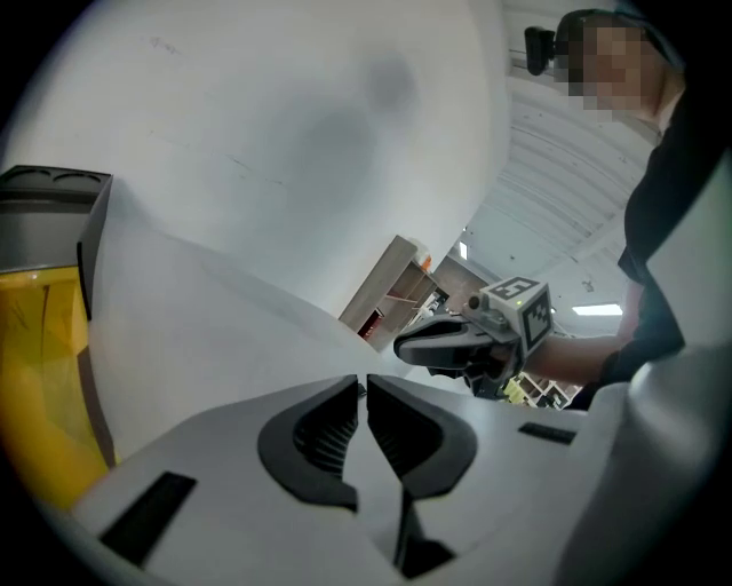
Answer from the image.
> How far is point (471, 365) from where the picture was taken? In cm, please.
16.6 cm
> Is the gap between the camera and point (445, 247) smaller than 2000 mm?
yes
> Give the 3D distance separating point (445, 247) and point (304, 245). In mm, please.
1344 mm
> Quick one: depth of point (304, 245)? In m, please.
0.522 m
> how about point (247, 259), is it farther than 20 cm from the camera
yes
